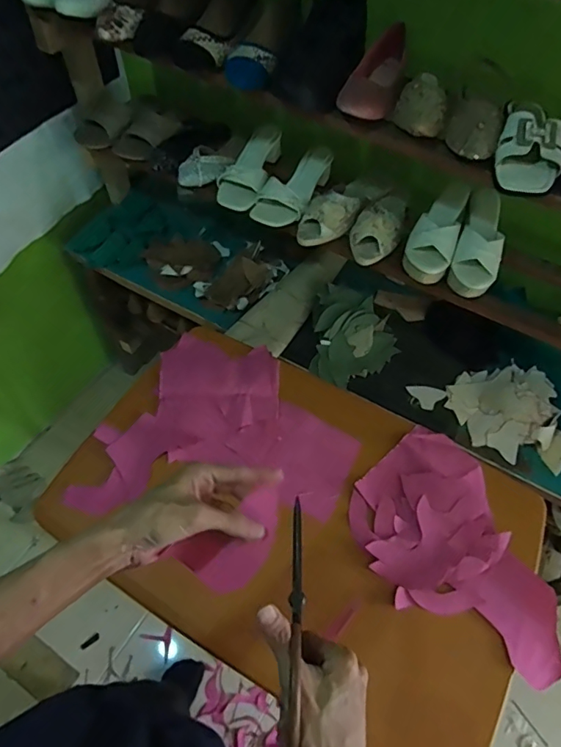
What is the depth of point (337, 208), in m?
0.92
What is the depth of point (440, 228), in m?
0.87
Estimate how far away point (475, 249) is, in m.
0.86
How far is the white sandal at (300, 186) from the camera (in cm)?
98.0
